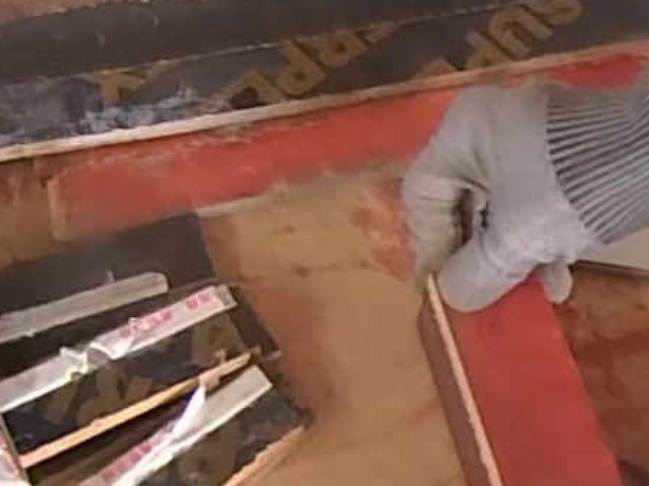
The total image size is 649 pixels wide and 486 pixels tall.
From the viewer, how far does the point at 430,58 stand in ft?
1.731

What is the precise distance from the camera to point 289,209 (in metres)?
0.502

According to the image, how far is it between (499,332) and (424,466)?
0.082 meters

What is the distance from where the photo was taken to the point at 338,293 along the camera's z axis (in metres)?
0.483

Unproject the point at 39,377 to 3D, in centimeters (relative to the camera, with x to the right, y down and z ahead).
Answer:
(-13.0, 6.1, 40.9)

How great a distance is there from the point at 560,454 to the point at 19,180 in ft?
1.044

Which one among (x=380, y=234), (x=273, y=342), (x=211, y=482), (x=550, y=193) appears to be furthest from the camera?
(x=380, y=234)

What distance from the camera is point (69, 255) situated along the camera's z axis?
0.469 m

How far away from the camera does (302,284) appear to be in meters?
0.482

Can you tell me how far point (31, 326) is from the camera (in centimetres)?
41.9

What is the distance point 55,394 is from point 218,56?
0.711 feet

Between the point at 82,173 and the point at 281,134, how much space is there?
11.3cm

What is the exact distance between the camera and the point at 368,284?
1.594 feet

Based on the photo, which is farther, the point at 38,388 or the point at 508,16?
the point at 508,16

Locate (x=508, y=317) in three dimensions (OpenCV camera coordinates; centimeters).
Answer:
(8.1, 3.3, 40.8)

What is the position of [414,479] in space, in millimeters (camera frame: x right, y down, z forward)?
(43, 113, 439)

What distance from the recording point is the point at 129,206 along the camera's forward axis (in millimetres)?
486

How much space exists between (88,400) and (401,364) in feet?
0.518

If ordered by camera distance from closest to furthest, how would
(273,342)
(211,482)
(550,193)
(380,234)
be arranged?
(550,193), (211,482), (273,342), (380,234)

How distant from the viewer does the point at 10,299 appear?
45.5cm

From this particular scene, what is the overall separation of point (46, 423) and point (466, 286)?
0.197m

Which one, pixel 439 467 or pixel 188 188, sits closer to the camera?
pixel 439 467

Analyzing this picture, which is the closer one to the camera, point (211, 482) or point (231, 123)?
point (211, 482)
